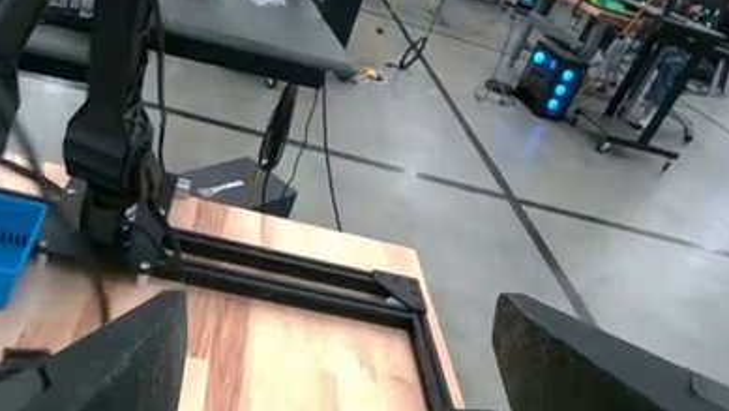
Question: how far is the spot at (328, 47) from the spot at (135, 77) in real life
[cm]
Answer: Looks like 62.0 cm.

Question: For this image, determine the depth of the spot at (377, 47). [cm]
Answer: The depth is 502.9 cm.

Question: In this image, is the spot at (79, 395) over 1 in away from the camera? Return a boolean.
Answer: true

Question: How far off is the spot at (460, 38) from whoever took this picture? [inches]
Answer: Maybe 236.3 in.

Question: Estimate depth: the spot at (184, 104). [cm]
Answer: It's roughly 305.5 cm from the lens.

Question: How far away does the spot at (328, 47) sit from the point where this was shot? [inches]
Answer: Around 43.4 in.

